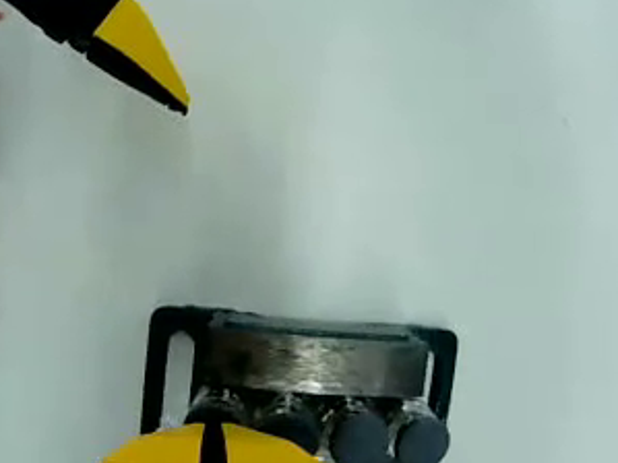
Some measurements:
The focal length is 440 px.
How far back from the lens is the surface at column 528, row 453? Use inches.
~7.6 inches.

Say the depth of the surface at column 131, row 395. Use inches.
~6.9 inches.

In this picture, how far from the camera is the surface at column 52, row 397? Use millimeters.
~170 millimeters.

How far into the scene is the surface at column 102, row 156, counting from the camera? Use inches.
~7.4 inches.

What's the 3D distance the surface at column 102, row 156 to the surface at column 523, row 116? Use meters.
~0.221 meters.

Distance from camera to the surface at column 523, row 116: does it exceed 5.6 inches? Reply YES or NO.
YES.

